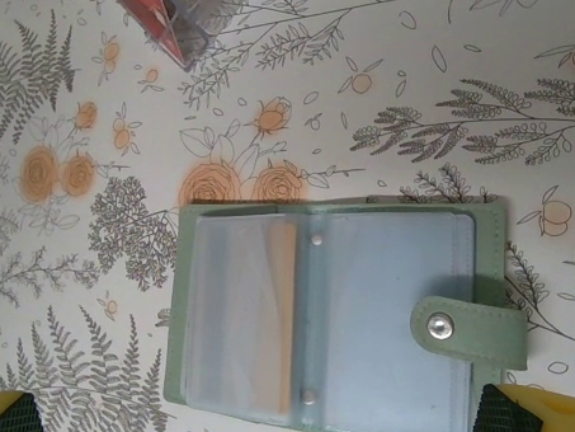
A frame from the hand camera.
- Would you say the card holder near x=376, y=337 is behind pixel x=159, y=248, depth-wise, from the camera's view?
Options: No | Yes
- No
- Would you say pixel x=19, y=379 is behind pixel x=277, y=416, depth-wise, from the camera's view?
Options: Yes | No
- Yes
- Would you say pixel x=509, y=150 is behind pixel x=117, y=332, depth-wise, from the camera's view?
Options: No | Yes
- No
